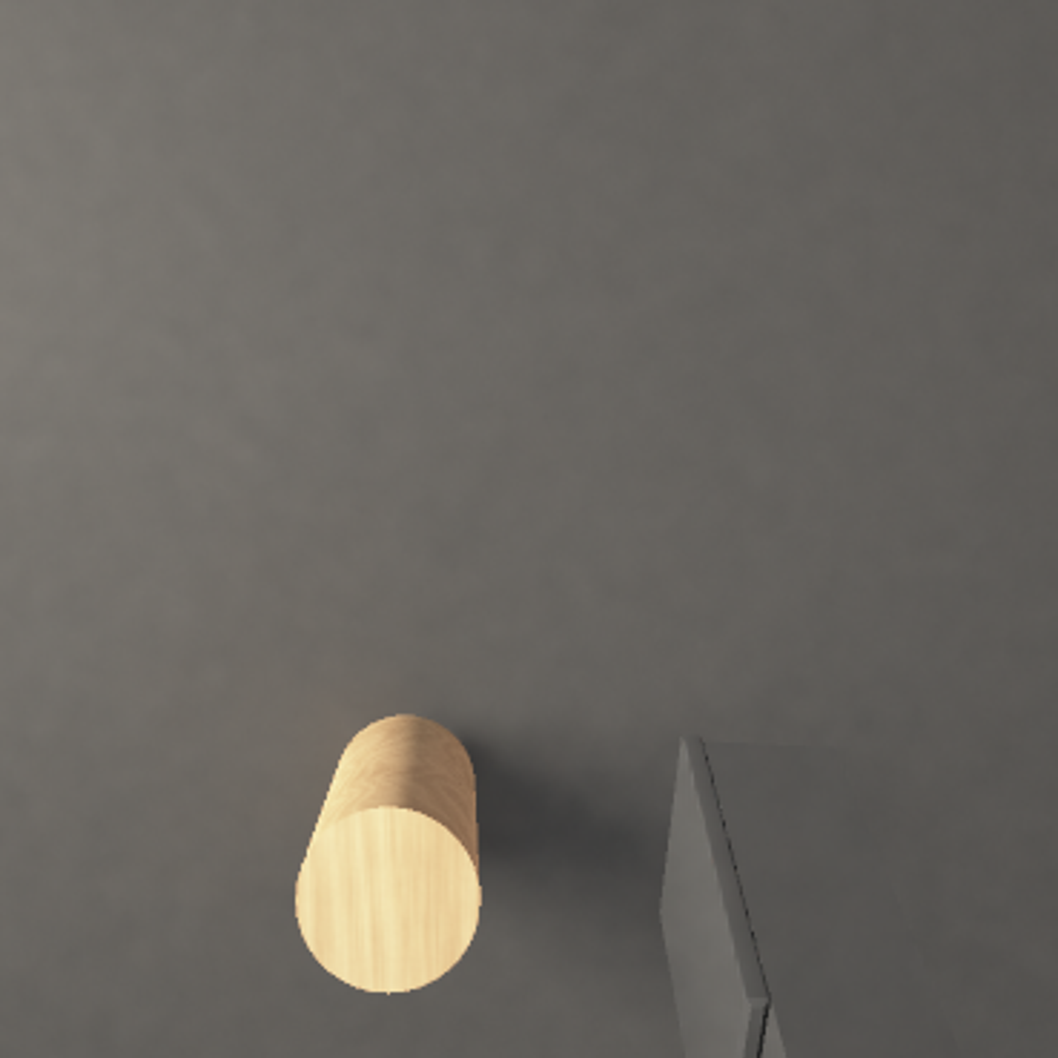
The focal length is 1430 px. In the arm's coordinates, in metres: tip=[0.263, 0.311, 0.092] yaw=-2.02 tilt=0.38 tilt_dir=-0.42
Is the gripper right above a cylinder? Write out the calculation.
Cylinder: at (394, 858)
Spot straight below the gripper: (387, 609)
Error right in the picture ≈ 0.005 m
Error up in the picture ≈ -0.025 m
Picture right, in the arm's axes = (cos(yaw), sin(yaw)) = (cos(-2.02), sin(-2.02)) = (-0.434, -0.901)
Picture up, in the arm's axes = (-sin(yaw), cos(yaw)) = (0.901, -0.434)
Move = error right · picture right + error up · picture up = 0.005 · (-0.434, -0.901) + (-0.025) · (0.901, -0.434) = (-0.025, 0.006) m
New position = tip + move = (0.263, 0.311) + (-0.025, 0.006) = (0.238, 0.317) m
Distance to move = √((-0.025)² + 0.006²) = 0.026 m
Lined up (within 0.02 m)? 0.026 ≥ 0.02, so no
